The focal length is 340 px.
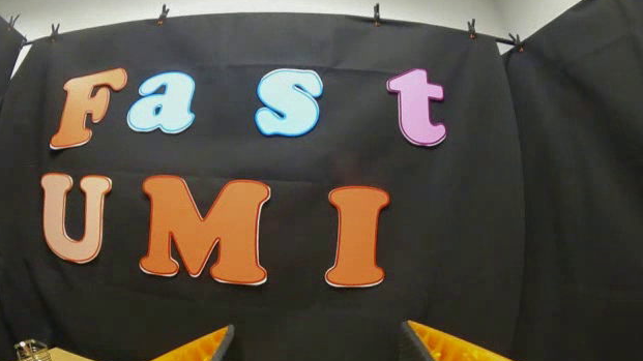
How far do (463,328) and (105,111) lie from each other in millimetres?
1319

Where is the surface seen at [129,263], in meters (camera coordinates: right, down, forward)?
(-0.520, 0.255, 0.767)

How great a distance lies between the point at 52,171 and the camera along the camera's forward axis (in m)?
0.780

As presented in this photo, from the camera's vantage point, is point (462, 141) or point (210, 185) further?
point (462, 141)

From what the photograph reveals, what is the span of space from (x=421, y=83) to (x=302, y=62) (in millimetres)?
395

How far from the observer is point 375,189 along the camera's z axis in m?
0.901

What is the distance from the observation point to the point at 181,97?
89.2 cm

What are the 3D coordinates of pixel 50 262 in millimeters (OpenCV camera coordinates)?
(-818, 279, 721)

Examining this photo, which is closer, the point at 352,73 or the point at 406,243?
the point at 406,243

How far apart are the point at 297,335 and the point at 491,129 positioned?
942mm

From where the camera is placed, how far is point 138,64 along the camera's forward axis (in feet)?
2.972

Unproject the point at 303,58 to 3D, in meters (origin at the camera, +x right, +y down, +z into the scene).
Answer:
(-0.055, -0.450, 1.009)

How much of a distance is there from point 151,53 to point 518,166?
129.6cm

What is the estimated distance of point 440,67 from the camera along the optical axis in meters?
1.066

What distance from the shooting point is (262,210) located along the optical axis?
33.56 inches

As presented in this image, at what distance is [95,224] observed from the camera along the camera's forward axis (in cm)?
76.5

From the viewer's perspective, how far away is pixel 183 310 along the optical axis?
768mm

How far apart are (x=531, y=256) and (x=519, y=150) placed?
0.404 metres

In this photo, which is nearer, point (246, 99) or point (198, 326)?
point (198, 326)

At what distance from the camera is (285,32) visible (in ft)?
3.376

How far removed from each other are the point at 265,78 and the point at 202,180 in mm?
398
